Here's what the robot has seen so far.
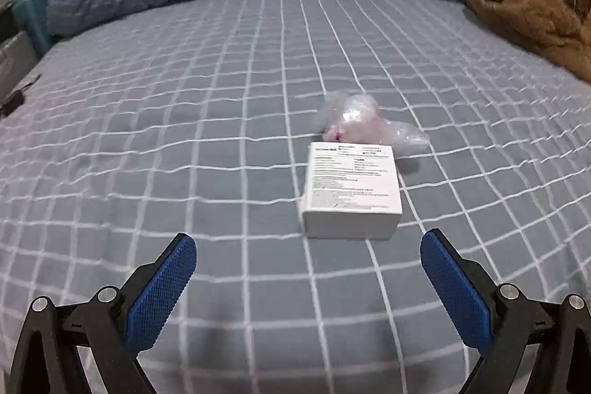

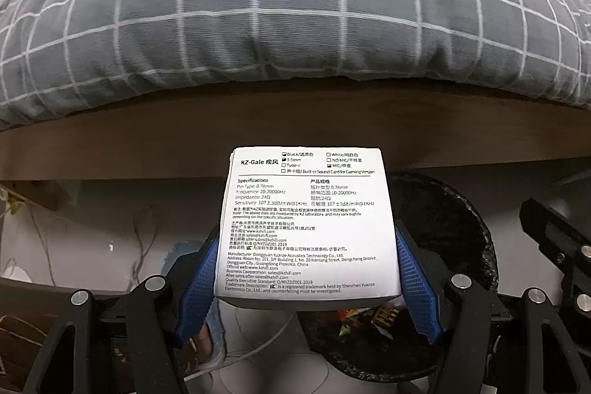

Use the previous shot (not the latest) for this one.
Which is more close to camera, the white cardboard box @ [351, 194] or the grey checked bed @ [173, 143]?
the white cardboard box
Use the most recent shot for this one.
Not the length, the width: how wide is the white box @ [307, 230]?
7 cm
